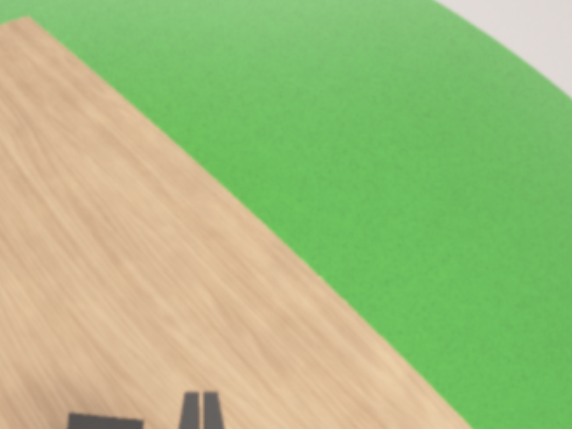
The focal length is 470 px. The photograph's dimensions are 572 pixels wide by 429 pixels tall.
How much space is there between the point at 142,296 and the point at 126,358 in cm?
5.7

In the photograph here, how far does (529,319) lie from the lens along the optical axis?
5.871 ft

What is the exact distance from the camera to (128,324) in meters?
0.35

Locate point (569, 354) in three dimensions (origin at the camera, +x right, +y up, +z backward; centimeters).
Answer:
(127.3, -57.5, -173.7)

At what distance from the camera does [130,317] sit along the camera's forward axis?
1.156 feet

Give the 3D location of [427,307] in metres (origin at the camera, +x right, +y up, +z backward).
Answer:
(0.537, -0.335, -1.668)

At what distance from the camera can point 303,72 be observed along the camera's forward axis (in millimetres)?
2478

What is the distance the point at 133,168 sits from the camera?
45.6cm

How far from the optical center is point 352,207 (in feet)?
6.19

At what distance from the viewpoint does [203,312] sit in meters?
0.38

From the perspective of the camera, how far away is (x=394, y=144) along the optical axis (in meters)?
2.27

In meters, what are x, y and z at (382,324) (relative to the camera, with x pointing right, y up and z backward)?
(0.340, -0.374, -1.560)

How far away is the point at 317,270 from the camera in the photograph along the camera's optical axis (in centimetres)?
163.0
